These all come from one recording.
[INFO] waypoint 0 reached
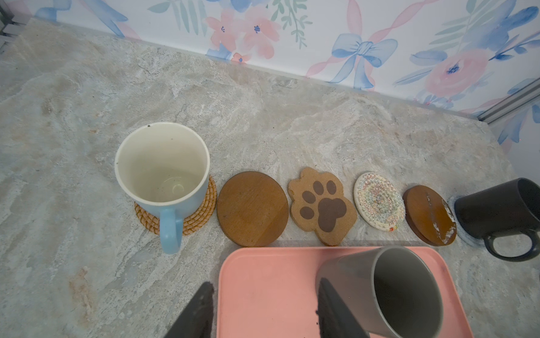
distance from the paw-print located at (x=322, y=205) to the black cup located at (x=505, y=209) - 30.7 cm.
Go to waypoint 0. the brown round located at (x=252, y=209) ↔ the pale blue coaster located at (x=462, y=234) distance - 41.7 cm.
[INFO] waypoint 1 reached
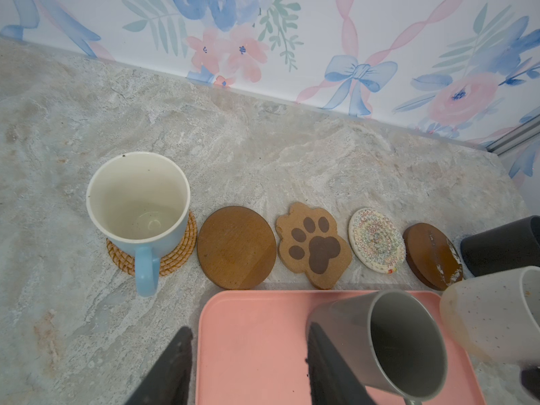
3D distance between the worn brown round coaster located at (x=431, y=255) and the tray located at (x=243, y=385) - 35.9 cm.
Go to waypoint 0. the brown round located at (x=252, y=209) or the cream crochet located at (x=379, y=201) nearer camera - The brown round.
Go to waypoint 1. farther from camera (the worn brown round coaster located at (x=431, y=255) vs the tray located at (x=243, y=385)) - The worn brown round coaster.
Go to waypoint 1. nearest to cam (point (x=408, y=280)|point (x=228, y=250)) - Point (x=228, y=250).
